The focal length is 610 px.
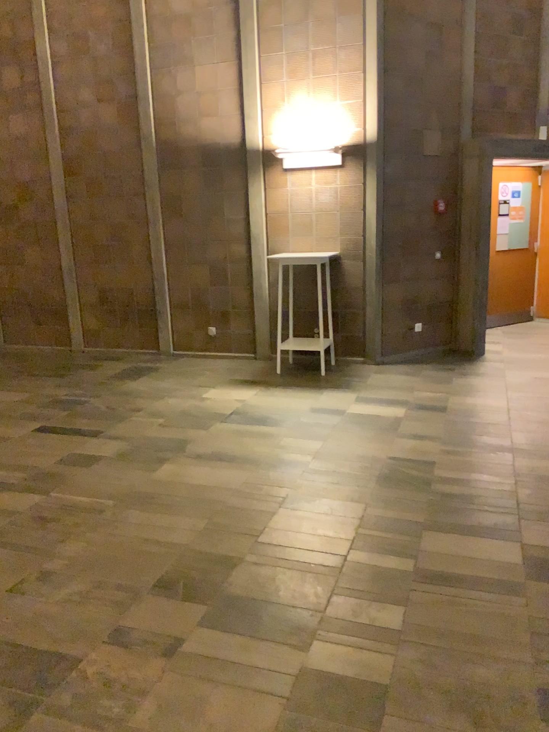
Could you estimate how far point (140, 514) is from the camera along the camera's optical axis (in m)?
3.23

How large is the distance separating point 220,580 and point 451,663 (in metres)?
1.00

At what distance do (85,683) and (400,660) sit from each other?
1.08m

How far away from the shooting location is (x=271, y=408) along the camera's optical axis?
4973 millimetres

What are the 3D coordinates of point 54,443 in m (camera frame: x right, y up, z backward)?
(-1.57, -0.61, -4.35)

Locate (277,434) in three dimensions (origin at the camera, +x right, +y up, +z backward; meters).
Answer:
(0.03, -0.55, -4.38)

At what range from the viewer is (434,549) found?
111 inches

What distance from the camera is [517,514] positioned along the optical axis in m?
3.11

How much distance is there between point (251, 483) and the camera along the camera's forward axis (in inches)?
141

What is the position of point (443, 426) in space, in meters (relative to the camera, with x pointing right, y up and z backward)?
(1.24, -0.50, -4.45)

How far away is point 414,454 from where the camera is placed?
3941 mm

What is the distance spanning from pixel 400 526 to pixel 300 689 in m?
1.19

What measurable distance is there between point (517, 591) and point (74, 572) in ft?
6.23

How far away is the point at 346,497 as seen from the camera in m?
3.37

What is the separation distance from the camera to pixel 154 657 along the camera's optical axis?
2.16 meters

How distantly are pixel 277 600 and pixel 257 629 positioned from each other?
0.19m

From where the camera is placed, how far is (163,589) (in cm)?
257
